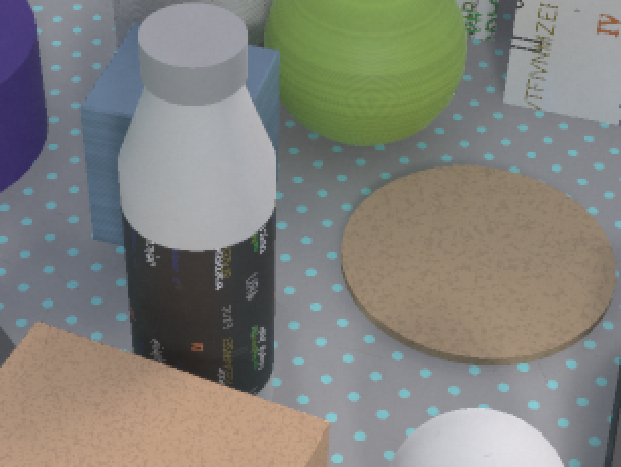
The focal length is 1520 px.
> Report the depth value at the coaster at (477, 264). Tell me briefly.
Looks like 56cm.
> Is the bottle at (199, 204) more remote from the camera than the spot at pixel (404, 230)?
no
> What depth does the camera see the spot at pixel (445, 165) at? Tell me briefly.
61cm, roughly.
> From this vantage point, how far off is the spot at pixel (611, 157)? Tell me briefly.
Approximately 62cm.
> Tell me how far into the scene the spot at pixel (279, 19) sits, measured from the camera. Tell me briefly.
Somewhere near 58cm.
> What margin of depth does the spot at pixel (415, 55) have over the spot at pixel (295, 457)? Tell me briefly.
14cm farther.
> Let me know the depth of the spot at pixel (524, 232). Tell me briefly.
58cm, roughly.
